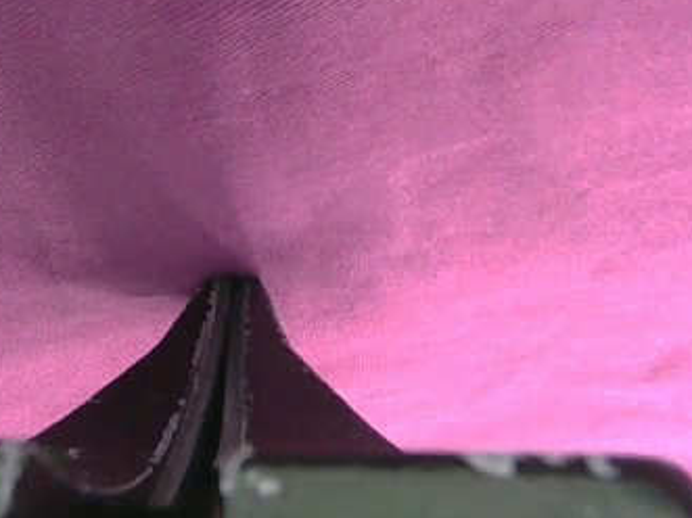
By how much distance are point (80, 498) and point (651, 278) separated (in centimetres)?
13.7

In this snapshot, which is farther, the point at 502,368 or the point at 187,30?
the point at 502,368

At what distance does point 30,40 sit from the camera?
8.4cm

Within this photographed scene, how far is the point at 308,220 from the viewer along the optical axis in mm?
126

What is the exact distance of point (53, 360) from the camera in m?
0.147

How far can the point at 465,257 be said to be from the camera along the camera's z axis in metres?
0.142

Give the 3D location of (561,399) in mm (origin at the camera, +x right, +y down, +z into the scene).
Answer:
(54, 36, 219)

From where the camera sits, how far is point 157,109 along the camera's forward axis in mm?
98

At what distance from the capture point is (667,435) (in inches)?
9.61

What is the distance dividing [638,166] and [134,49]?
80 mm

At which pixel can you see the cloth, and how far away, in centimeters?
[333,1], 9.0 centimeters

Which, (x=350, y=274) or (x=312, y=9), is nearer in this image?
(x=312, y=9)

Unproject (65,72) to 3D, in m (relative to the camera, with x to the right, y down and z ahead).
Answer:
(-0.032, -0.021, 0.089)

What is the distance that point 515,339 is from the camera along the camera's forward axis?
0.177 metres

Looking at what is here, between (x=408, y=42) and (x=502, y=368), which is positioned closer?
(x=408, y=42)

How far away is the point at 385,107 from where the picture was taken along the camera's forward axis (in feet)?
0.353

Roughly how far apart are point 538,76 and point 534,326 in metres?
0.075

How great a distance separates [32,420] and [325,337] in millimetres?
63
